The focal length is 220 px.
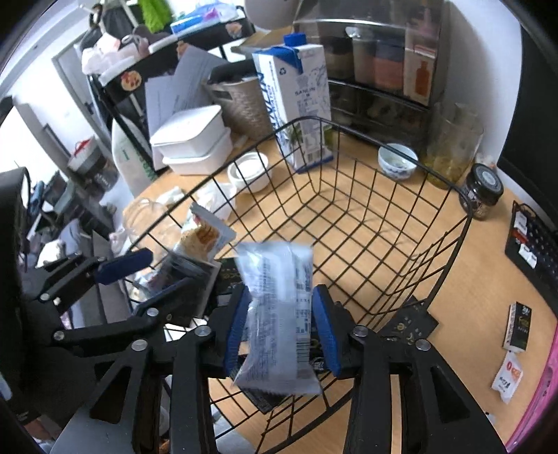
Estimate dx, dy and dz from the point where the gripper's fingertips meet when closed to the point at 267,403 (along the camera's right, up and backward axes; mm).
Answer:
(-11, -109, -14)

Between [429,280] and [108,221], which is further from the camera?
[108,221]

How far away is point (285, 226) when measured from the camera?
0.29 metres

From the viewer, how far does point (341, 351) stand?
0.222 ft

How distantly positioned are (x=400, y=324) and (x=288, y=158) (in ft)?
0.94

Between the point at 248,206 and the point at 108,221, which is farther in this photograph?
the point at 108,221

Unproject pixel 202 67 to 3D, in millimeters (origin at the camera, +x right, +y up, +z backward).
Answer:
(-166, 365, -343)

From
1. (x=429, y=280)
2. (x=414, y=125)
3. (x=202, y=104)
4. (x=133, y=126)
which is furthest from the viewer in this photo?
(x=202, y=104)

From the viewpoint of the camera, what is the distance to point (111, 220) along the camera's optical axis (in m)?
1.60

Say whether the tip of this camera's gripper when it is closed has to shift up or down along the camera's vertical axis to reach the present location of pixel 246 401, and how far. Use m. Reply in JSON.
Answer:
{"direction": "down", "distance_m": 0.149}

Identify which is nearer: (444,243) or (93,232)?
(444,243)

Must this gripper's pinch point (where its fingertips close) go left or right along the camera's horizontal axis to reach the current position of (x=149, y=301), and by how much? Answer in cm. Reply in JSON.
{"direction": "left", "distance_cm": 7.9}

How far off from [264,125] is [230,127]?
93 mm

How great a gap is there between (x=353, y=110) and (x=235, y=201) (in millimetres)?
257

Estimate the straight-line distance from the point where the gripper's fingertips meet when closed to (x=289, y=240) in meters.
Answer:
0.15

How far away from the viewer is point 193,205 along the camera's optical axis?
19.9 cm

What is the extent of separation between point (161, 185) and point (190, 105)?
19.1 cm

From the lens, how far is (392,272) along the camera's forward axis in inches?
8.97

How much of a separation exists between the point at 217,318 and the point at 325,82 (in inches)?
11.25

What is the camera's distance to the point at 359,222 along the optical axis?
27.2 cm

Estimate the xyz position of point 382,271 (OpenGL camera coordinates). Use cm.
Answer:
(12.4, -4.3, -23.2)

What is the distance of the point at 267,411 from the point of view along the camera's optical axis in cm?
14.0

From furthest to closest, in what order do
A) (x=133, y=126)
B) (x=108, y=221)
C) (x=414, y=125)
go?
(x=108, y=221) → (x=133, y=126) → (x=414, y=125)

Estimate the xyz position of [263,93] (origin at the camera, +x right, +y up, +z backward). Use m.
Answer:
(-0.021, 0.204, -0.264)

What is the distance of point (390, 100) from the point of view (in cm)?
24.6

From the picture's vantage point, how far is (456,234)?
227mm

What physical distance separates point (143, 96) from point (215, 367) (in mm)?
479
